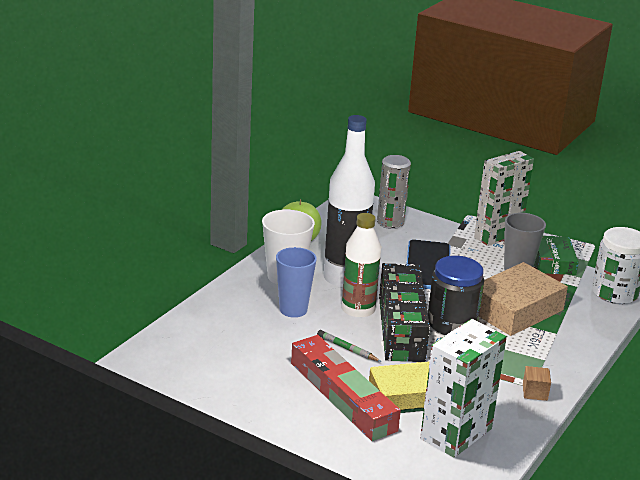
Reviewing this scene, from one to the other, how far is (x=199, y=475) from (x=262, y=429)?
572 mm

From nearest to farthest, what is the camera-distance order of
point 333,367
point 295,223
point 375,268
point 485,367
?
1. point 485,367
2. point 333,367
3. point 375,268
4. point 295,223

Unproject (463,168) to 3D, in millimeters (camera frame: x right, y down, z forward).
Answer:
(486, -242, 4066)

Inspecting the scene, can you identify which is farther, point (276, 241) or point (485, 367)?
point (276, 241)

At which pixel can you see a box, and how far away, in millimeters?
[520,298], 1983 millimeters

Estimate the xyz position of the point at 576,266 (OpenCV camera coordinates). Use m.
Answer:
(0.459, 0.047, 2.147)

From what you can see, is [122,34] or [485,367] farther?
[122,34]

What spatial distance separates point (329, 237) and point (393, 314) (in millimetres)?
228

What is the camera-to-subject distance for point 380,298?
2023mm

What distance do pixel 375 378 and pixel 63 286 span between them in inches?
66.28

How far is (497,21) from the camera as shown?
4.23 meters

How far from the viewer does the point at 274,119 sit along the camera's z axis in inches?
170.53

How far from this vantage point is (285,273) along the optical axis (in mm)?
1938

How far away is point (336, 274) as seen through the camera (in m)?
2.07

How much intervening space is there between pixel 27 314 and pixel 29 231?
0.45 metres

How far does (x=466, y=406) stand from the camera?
1660 millimetres

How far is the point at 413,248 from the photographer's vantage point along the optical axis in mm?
2191

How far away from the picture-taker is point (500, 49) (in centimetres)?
415.1
